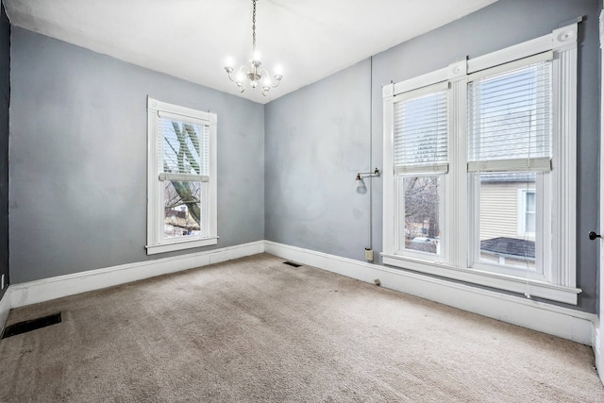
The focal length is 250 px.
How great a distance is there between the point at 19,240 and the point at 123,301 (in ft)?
4.05

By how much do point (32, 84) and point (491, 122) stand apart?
186 inches

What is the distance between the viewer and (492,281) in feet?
7.62

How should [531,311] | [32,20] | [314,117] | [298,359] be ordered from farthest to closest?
[314,117] → [32,20] → [531,311] → [298,359]

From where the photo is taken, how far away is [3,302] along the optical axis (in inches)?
91.6

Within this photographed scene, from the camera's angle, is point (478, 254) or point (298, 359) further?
point (478, 254)

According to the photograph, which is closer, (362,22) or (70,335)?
(70,335)

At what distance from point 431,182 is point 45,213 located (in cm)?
433

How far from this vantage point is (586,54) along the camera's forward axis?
193 cm

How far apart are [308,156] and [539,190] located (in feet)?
9.29

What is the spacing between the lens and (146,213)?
3.49m

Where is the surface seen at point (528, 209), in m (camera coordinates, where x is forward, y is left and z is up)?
(2.22, -2.02, -0.08)

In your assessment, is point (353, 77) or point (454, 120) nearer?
point (454, 120)

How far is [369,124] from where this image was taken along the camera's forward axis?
327cm

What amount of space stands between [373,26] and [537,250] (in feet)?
8.80

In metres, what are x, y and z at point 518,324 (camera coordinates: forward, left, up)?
(2.20, -1.91, -1.08)

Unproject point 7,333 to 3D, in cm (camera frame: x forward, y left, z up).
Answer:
(211, 250, -112)

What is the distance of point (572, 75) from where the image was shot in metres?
1.95

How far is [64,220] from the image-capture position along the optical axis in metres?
2.89

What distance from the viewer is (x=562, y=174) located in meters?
1.99

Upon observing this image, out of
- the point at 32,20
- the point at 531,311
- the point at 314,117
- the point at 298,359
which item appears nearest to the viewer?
the point at 298,359

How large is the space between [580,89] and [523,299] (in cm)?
176

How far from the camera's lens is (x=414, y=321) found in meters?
2.30
